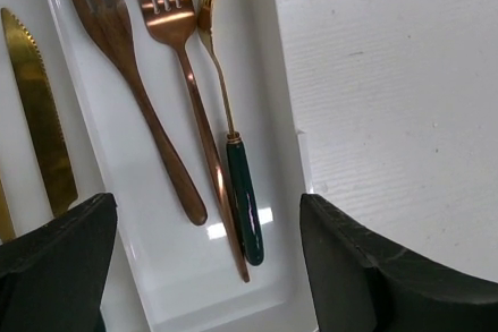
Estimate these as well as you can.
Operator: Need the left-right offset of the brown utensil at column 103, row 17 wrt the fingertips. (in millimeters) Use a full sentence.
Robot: Taken left-right from the claw, the brown utensil at column 103, row 17 is located 53 millimeters to the left.
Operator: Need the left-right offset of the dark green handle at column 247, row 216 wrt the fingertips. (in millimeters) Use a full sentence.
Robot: Taken left-right from the claw, the dark green handle at column 247, row 216 is located 21 millimeters to the right.
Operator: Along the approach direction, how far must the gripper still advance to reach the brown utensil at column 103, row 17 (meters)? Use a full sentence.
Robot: The axial distance from the jaws to the brown utensil at column 103, row 17 is 0.112 meters.
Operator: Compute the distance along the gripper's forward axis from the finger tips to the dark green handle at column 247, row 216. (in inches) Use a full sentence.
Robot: Measured along the approach axis, the fingertips are short of the dark green handle at column 247, row 216 by 2.3 inches.
